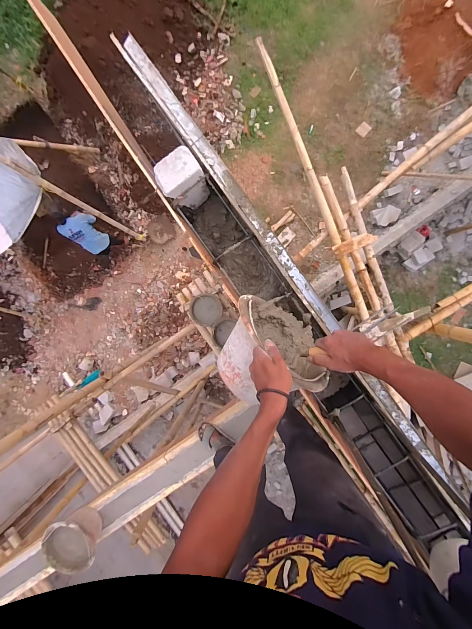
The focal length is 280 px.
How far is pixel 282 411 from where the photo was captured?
0.43 meters

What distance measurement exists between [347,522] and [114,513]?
1406mm

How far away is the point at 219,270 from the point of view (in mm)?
765

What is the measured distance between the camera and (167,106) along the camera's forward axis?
2.324 feet

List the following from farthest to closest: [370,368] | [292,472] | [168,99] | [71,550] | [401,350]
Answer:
[401,350] > [71,550] > [292,472] > [168,99] > [370,368]

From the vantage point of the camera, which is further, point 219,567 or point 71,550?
point 71,550

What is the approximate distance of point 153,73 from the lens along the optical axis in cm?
70.5

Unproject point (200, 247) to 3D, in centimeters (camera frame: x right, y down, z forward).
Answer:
(-9.9, -18.4, 76.5)

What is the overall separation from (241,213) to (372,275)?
186.2 centimetres

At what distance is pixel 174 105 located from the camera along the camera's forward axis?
0.71m

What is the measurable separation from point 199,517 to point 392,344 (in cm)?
224.9

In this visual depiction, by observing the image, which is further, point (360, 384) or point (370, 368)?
point (360, 384)

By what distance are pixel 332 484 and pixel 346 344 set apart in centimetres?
37.8

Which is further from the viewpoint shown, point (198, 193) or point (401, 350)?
point (401, 350)

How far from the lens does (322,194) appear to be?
2.18 meters

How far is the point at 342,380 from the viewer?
35.66 inches

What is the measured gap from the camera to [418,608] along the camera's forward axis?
0.660 feet

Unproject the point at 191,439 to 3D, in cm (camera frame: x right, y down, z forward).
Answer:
(-22.0, 62.0, 137.7)

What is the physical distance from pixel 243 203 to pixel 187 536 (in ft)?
2.21

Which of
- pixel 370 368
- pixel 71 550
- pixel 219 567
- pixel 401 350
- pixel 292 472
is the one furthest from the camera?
pixel 401 350

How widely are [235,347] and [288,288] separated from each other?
232 mm

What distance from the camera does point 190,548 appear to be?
13.88 inches

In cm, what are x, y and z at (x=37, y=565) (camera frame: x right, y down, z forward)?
(-114.7, 145.2, 160.8)
